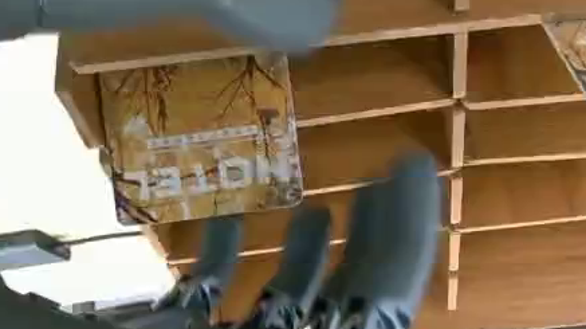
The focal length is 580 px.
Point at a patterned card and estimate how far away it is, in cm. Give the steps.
Location: (200, 122)
Edges: (106, 151), (295, 128)
Span in the image = √((295 - 106)² + (151 - 128)²) = 190 px
Actual span ≈ 5.2 cm
Distance = focal length · actual span / span in the image = 580 · 5.2 / 190 = 15.9 cm
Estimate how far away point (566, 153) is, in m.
0.180
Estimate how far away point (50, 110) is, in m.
0.309
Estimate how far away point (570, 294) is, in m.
0.243
